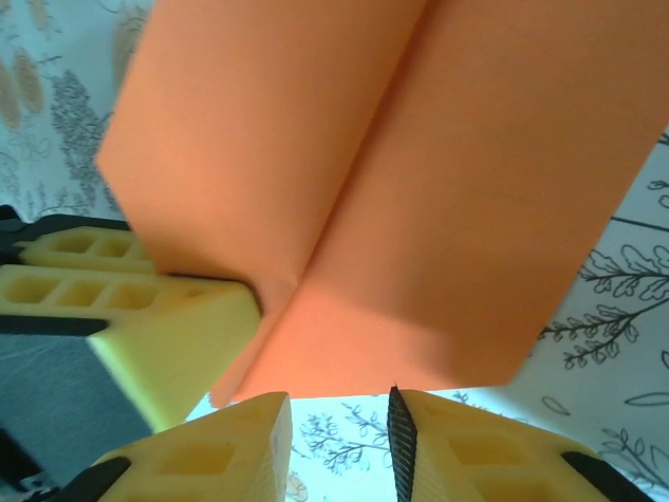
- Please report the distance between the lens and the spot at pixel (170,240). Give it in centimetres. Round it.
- Depth: 10 cm.
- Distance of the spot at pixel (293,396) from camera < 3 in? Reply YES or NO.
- NO.
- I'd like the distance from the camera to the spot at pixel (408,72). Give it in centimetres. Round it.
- Somewhere near 8 cm.
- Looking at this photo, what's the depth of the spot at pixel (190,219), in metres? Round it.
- Somewhere near 0.10 m.
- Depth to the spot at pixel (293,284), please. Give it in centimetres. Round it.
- Its depth is about 12 cm.
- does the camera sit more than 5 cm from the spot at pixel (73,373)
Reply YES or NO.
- YES.
